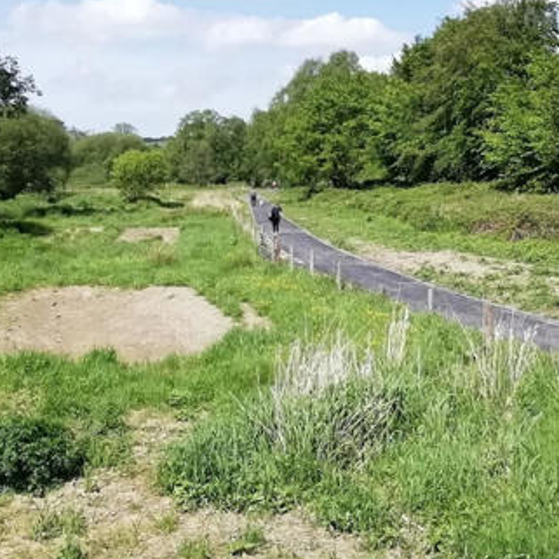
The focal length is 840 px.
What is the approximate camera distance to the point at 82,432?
43.3ft

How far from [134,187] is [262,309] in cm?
4868

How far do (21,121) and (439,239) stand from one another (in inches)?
1556

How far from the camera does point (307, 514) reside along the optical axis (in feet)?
34.0

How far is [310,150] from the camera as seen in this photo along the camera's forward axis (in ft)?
248

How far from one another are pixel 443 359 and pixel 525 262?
18.2 meters

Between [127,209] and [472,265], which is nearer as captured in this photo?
[472,265]

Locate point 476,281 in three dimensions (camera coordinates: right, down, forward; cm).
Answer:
(683, 5, 2876)

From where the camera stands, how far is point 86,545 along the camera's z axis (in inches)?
381

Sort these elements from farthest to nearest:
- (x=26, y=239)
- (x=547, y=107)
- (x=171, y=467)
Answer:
(x=547, y=107) > (x=26, y=239) > (x=171, y=467)

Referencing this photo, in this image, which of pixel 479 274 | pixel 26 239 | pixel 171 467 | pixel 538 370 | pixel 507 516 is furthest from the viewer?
pixel 26 239

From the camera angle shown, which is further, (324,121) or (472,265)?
(324,121)

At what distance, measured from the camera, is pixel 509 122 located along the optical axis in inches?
1845

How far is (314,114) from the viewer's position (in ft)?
244

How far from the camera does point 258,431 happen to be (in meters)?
11.9

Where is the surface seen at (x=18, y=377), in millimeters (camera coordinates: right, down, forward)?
(-4818, 1788, 15851)

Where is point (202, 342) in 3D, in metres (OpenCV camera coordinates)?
(-1.69, 1.38, 18.75)

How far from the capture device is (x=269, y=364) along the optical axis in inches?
626

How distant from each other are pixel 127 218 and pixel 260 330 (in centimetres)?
3654

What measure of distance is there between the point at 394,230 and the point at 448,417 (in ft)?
114

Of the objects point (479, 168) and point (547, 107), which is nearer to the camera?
point (547, 107)

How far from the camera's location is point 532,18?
5651cm

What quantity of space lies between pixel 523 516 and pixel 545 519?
0.84 feet
